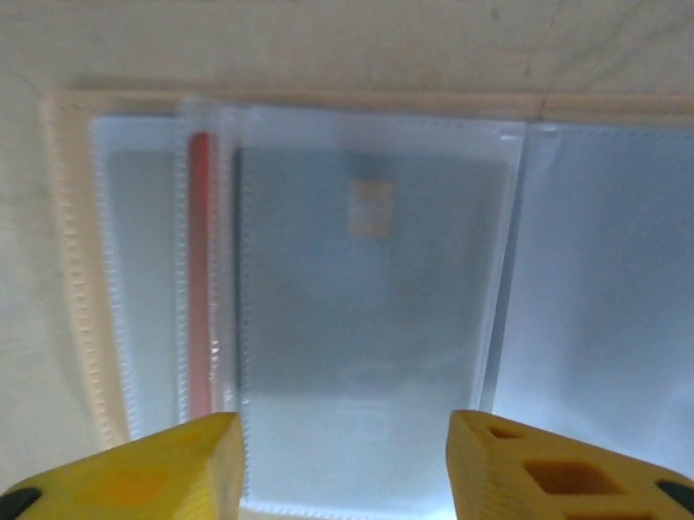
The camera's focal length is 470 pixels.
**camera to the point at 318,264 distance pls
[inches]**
I'd say 4.1 inches.

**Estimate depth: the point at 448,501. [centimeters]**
Close to 12.4 centimeters.

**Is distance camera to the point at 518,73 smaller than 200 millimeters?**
Yes.

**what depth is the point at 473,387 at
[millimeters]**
It's 112 millimeters away.

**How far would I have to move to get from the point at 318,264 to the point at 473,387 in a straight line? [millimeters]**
Approximately 47 millimeters.

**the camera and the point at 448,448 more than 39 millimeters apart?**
Yes.

